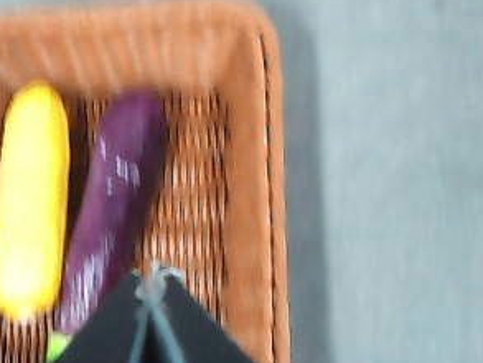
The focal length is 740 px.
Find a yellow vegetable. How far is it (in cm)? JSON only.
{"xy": [27, 203], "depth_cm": 40.6}
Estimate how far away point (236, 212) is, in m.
0.416
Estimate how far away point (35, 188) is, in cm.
40.9
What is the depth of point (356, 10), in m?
0.471
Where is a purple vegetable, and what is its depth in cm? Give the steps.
Pixel: (109, 207)
Endpoints: (81, 205), (143, 221)
Apparent size = sqrt((143 - 81)^2 + (221 - 205)^2) = 64 px
Physical size: about 3.5 cm
Distance = focal length * physical size / apparent size = 740 * 3.5 / 64 = 40.5 cm
